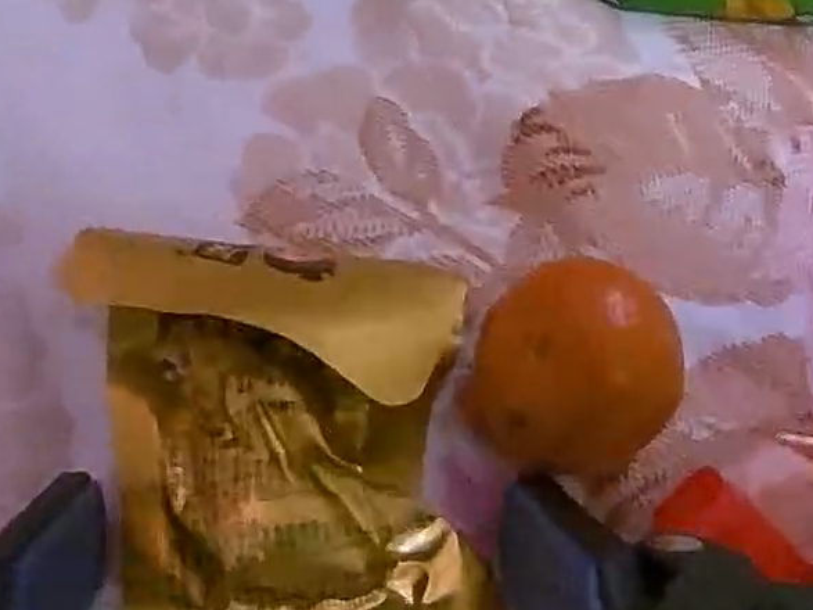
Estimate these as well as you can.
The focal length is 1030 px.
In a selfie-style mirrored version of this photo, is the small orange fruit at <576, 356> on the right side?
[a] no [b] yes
a
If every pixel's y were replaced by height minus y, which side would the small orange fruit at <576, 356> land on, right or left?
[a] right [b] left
a
